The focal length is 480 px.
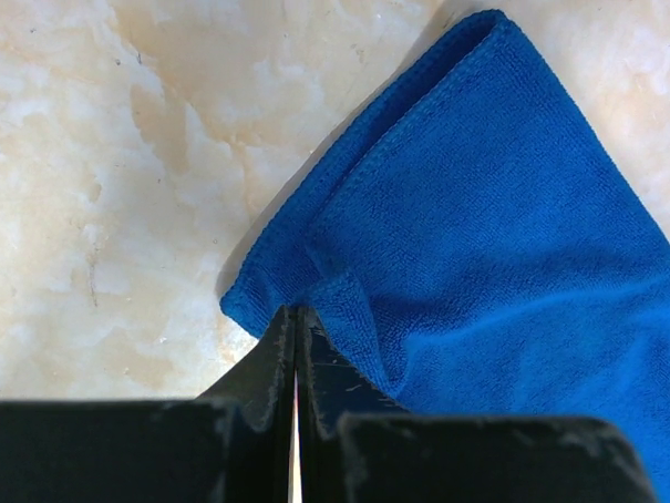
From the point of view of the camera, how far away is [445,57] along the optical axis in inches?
6.49

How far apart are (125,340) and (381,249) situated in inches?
4.01

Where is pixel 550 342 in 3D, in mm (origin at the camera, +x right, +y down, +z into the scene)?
(97, 41, 224)

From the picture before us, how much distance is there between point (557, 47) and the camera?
0.177 meters

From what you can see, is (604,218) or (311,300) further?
(604,218)

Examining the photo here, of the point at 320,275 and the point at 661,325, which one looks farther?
the point at 661,325

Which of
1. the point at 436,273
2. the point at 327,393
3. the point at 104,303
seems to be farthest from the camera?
the point at 436,273

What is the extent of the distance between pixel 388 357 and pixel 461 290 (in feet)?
0.131

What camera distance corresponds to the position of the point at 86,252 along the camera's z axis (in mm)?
157

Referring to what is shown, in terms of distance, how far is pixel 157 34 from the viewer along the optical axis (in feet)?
0.459

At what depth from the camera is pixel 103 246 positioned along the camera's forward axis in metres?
0.157

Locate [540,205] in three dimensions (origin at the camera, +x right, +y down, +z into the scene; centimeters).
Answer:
(8.1, -1.8, 19.5)

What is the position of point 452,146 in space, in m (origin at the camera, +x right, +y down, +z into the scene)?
(0.042, -0.038, 0.177)

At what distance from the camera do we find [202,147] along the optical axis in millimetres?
155

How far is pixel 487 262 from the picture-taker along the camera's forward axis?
198 mm

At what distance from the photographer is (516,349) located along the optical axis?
0.219 m

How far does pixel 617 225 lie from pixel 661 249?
28mm

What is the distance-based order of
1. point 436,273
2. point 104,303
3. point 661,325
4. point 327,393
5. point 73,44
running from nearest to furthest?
point 327,393, point 73,44, point 104,303, point 436,273, point 661,325

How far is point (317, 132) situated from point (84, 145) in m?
0.075

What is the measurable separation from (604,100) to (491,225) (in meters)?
0.063

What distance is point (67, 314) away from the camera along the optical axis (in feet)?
0.533

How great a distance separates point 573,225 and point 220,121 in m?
0.146

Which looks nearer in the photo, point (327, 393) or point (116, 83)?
point (327, 393)
